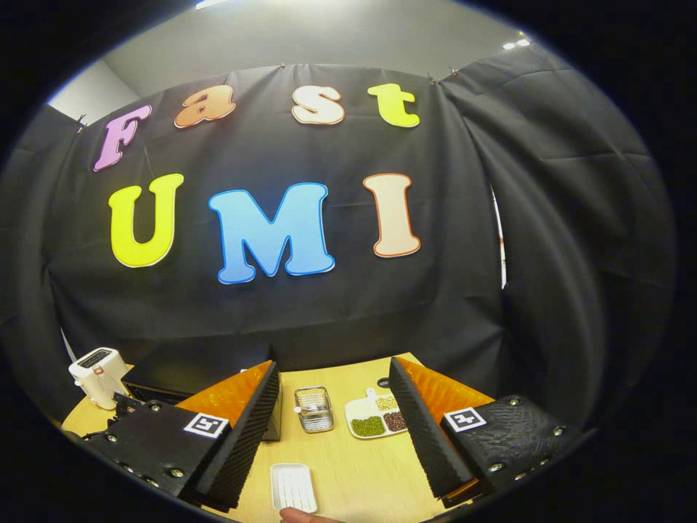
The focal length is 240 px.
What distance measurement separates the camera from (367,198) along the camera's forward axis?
0.682 meters

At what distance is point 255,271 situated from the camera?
0.604 meters

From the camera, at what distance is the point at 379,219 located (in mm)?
690

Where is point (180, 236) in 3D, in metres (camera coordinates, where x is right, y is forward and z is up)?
(-0.478, 0.539, 0.086)

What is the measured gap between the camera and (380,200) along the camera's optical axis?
691 mm

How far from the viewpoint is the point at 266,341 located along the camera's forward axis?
2.008ft

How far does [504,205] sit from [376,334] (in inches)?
26.81

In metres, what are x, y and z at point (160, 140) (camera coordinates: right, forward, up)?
(-0.619, 0.490, 0.479)

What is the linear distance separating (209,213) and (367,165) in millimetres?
505

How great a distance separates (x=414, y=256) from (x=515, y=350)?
0.591m

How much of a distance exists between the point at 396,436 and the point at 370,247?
57.0 cm

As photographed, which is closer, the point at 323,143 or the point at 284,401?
the point at 284,401

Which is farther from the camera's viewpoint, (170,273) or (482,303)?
(482,303)

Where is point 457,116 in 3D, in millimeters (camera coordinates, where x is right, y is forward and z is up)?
(496, 750, 715)

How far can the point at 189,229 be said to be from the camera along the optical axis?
21.52 inches

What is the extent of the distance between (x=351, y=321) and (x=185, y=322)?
1.666 feet

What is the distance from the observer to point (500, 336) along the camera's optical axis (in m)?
0.727

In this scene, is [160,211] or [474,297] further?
[474,297]

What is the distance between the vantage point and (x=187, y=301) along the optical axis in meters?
0.551

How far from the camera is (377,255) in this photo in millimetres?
690

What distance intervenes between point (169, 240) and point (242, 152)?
368 millimetres
